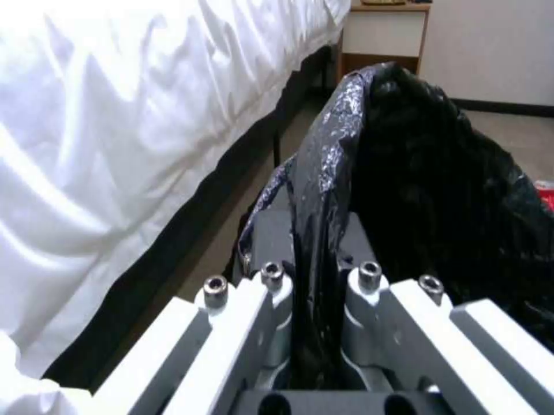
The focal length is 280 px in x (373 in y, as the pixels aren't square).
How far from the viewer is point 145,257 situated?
1.348 ft

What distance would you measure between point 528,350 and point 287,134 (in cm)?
143.4

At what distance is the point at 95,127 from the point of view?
27.8 cm

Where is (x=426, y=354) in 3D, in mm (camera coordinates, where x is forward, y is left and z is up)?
(66, -36, -26)

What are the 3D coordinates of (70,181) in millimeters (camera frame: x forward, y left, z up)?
(261, 192, 18)

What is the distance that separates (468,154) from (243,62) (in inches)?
16.92

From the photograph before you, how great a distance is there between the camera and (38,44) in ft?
0.781

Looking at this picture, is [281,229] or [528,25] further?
[528,25]

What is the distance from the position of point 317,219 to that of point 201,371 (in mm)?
55

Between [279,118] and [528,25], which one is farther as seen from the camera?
[528,25]

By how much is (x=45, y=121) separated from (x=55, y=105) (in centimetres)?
1.4

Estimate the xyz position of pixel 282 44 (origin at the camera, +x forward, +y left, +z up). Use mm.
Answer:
(682, -17, 295)

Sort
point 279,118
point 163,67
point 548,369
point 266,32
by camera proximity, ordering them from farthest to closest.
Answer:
point 279,118 > point 266,32 > point 163,67 > point 548,369

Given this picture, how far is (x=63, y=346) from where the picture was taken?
26.3 centimetres

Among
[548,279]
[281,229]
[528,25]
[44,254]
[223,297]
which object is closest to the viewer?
[223,297]

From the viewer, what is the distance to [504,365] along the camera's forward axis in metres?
0.065

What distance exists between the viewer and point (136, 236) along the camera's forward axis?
35.2 cm

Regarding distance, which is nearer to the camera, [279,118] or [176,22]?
[176,22]

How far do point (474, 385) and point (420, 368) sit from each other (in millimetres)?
14

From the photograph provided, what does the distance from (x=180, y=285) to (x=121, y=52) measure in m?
0.546

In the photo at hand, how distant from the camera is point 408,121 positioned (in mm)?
171

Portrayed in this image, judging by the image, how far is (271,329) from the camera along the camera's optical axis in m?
0.084

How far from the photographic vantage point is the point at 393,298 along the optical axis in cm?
7.7
